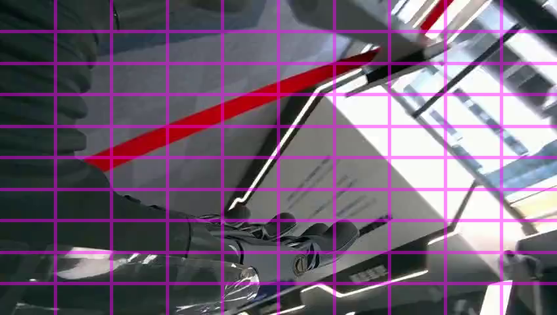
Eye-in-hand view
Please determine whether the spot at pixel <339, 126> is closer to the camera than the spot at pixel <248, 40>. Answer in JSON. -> {"result": false}
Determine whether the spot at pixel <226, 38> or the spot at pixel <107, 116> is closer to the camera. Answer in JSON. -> {"result": "spot at pixel <107, 116>"}
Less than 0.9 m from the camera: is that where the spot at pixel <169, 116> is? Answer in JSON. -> {"result": false}
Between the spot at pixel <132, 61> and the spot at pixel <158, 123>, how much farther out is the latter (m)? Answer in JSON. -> {"result_m": 0.64}
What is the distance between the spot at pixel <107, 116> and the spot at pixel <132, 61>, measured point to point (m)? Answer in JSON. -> {"result_m": 0.40}
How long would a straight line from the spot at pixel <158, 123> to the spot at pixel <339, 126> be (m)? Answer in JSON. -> {"result_m": 2.10}
